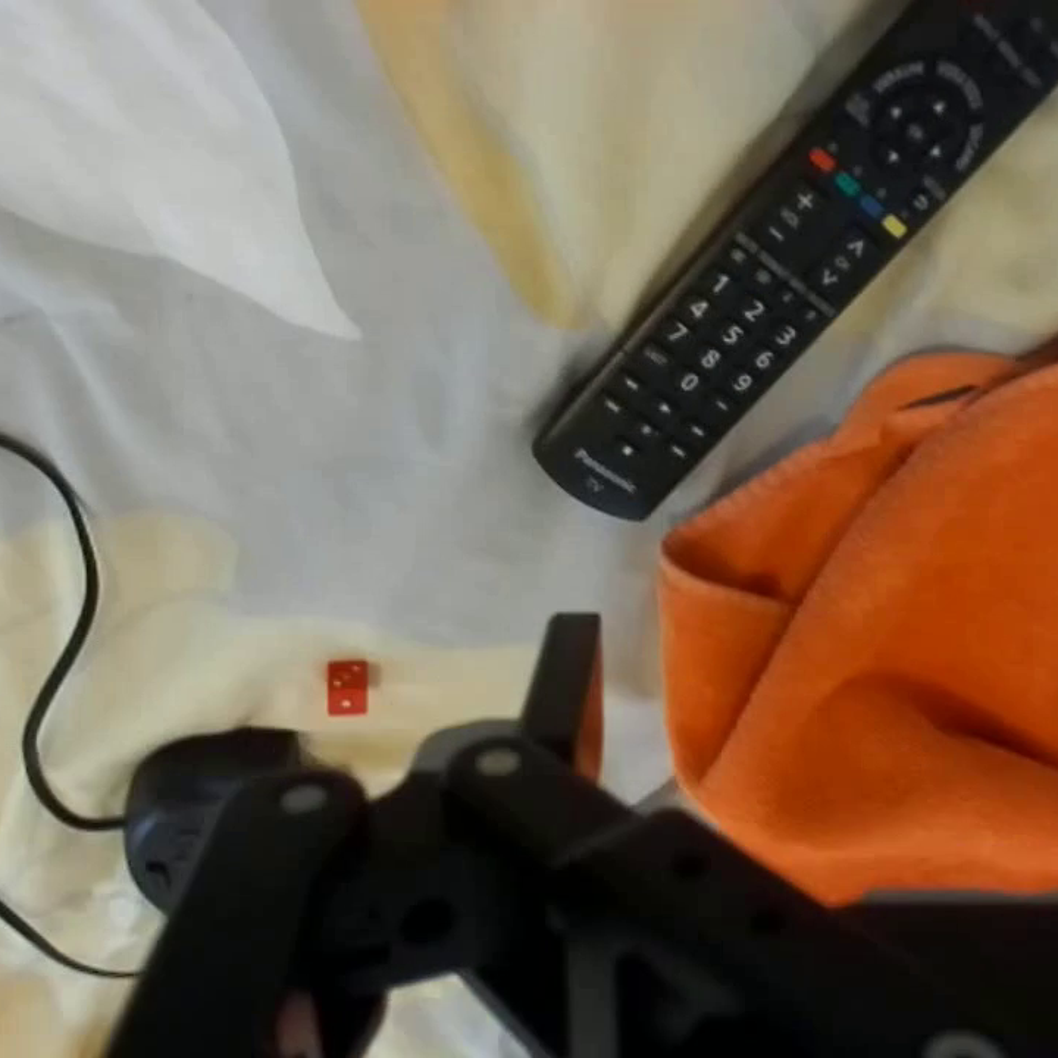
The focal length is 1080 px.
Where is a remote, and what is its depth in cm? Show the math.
Position in the image: (964, 63)
Edge pixels: (752, 186), (860, 288)
Apparent size = sqrt((860 - 752)^2 + (288 - 186)^2) = 149 px
Actual size ≈ 4.4 cm
Distance = focal length * actual size / apparent size = 1080 * 4.4 / 149 = 31.9 cm
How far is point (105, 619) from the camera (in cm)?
39.0
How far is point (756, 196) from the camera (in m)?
0.307
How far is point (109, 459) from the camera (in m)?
0.359
